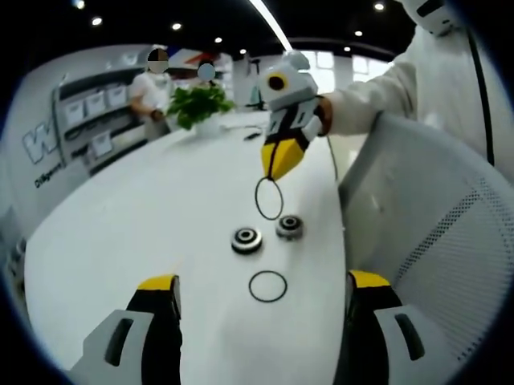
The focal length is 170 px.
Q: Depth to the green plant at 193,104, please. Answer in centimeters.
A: roughly 69.9 centimeters
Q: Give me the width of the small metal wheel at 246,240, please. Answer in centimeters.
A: roughly 4.0 centimeters
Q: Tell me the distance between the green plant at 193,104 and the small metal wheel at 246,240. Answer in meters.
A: roughly 0.764 meters
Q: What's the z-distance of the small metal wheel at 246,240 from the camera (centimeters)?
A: roughly 21.7 centimeters
